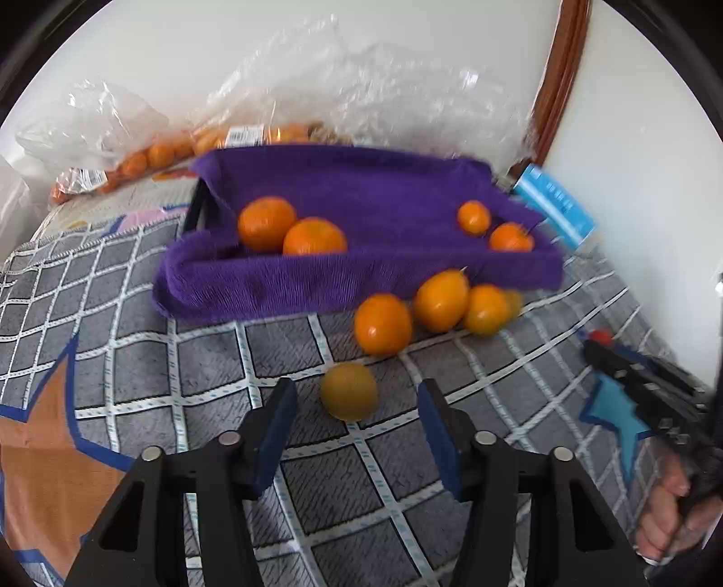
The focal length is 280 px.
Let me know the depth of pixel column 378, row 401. 13.3 cm
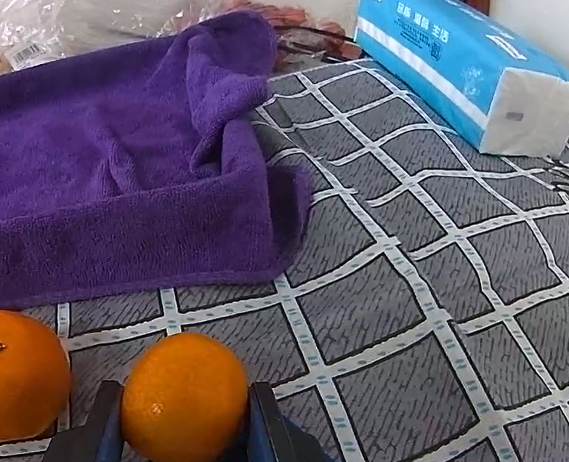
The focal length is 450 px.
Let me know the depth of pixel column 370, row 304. 15.0 cm
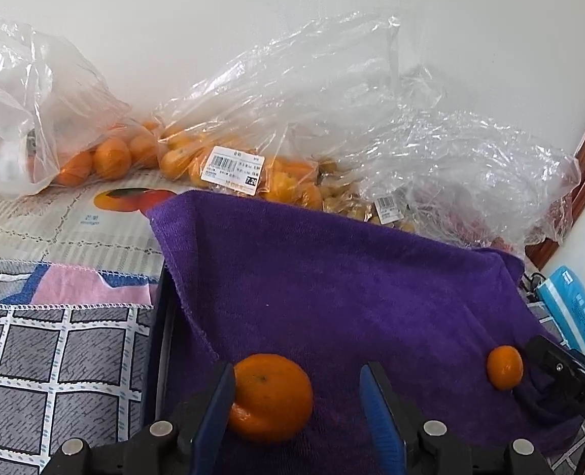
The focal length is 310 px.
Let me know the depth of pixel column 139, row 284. 17.8 cm
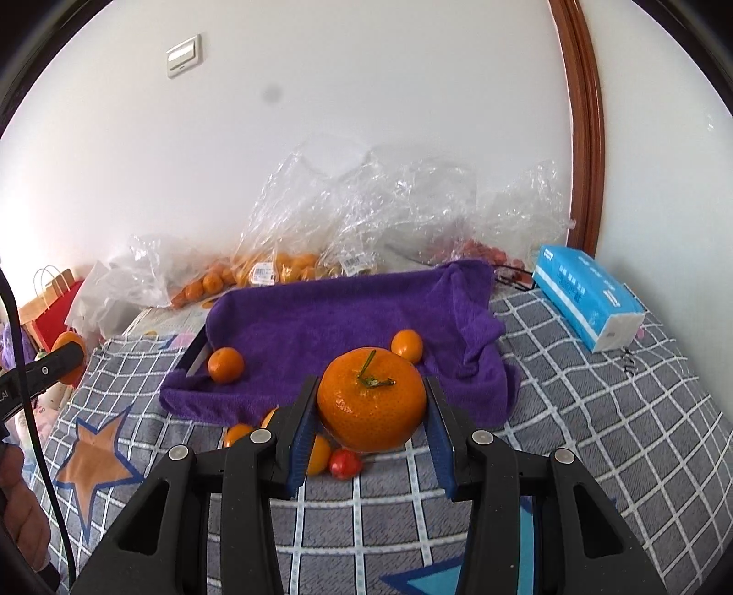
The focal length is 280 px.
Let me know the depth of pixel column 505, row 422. 20.6 cm
